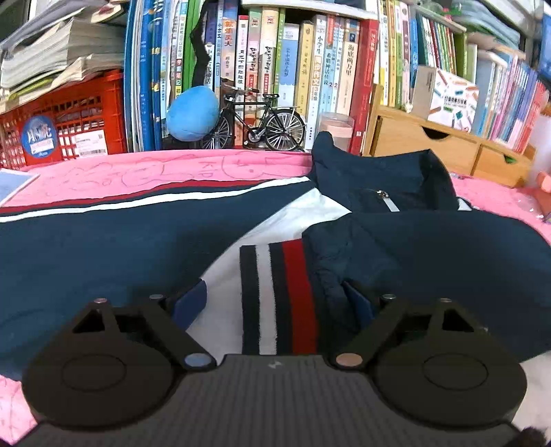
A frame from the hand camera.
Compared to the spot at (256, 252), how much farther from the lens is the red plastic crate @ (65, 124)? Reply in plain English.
Around 9.1 cm deeper.
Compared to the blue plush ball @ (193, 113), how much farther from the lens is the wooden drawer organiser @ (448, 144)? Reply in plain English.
Around 7.0 cm deeper.
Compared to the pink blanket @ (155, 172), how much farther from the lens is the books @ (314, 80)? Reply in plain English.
Around 5.3 cm deeper.
